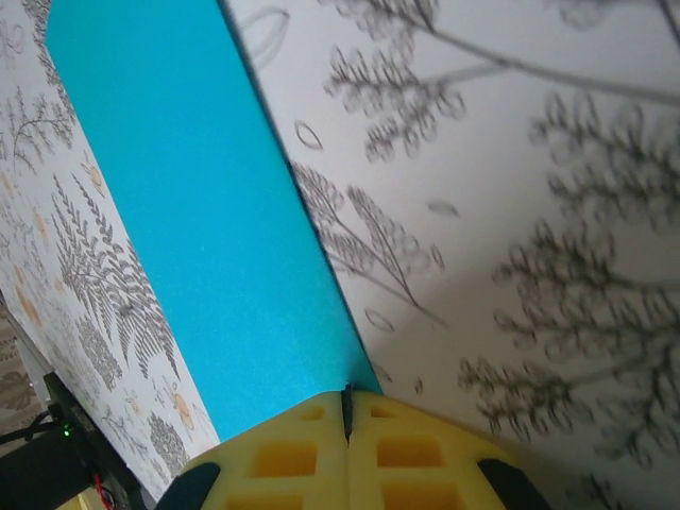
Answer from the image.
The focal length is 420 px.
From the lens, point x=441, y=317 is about 70 millimetres away.
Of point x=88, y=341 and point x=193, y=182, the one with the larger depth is point x=88, y=341.
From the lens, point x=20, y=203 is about 266 millimetres away.
